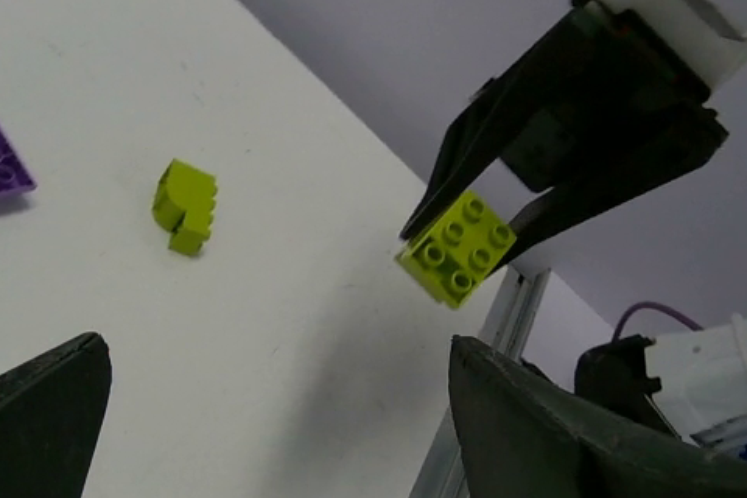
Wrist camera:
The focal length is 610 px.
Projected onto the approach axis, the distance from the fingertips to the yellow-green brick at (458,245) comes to 10 centimeters.
